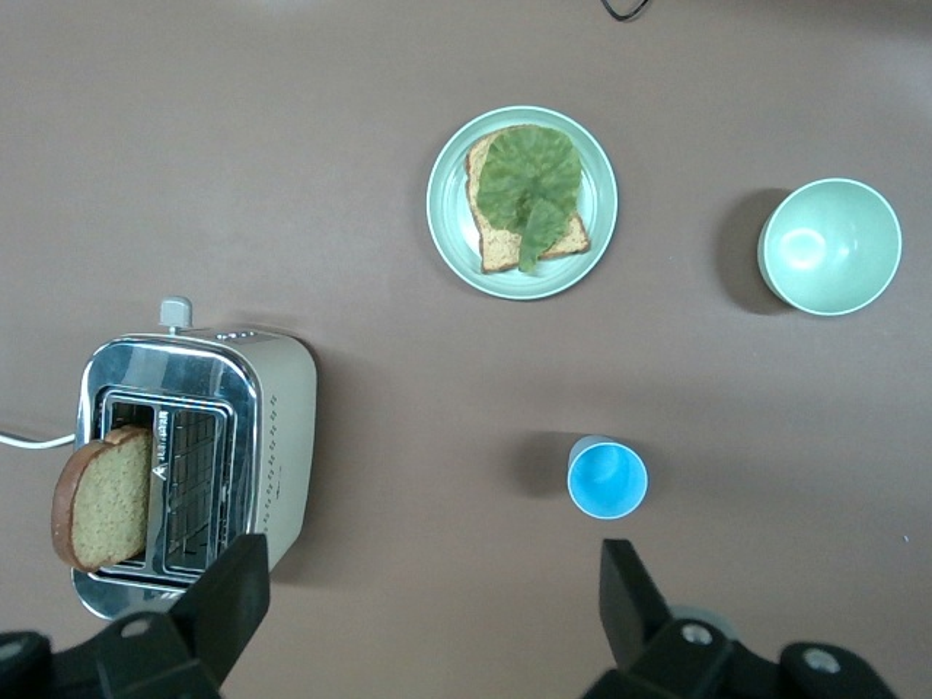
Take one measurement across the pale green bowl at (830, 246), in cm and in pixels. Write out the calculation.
Physical size ≈ 13.5 cm
Opposite edges: (830, 179), (830, 315)
Size in the image = 315 - 179 = 136 px
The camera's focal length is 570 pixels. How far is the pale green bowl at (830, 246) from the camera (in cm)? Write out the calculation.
Depth = focal length * physical size / size in the image = 570 * 13.5 / 136 = 56.6 cm
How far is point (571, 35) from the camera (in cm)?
59.9
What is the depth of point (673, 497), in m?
0.638
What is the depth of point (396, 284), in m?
0.626
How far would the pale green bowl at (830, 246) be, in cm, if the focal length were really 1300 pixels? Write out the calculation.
Depth = focal length * physical size / size in the image = 1300 * 13.5 / 136 = 129.0 cm
